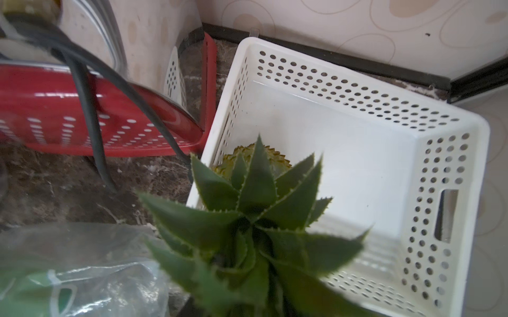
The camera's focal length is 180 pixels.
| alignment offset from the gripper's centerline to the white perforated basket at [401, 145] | right by 0.252 meters; down by 0.032 meters |
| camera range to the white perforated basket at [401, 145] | 0.305 meters |
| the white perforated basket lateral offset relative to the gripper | right by 0.252 meters |
